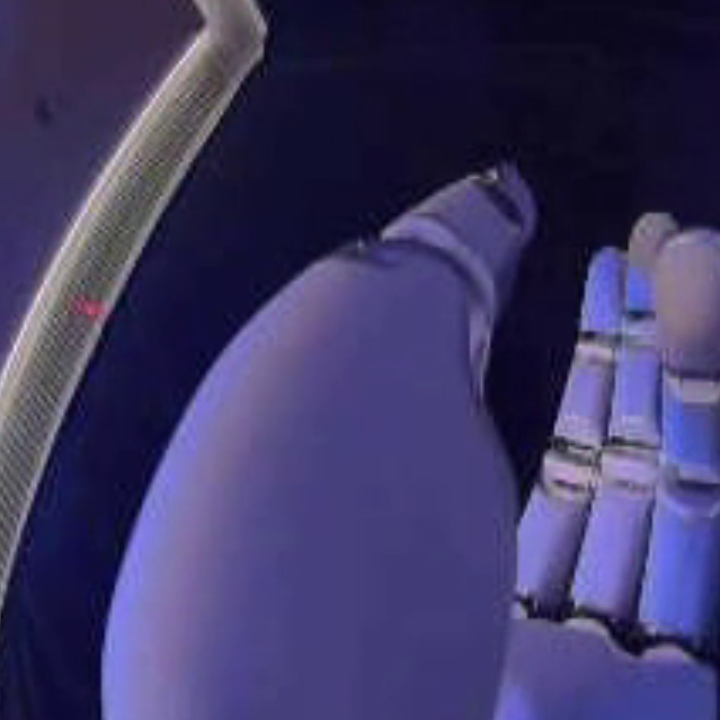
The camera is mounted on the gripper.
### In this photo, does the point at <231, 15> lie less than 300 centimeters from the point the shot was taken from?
Yes.

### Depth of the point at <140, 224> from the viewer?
The camera is separated from the point at <140, 224> by 137 centimeters.

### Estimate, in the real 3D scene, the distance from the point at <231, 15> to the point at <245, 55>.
In the real scene, the point at <231, 15> and the point at <245, 55> are separated by 13 centimeters, point to point.

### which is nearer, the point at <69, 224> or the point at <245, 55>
Comparing how far the point at <69, 224> and the point at <245, 55> are from the camera, the nearer is the point at <69, 224>.

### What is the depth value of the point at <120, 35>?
In camera coordinates, the point at <120, 35> has a depth of 126 centimeters.

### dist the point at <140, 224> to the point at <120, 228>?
The distance separating the point at <140, 224> and the point at <120, 228> is roughly 7 centimeters.

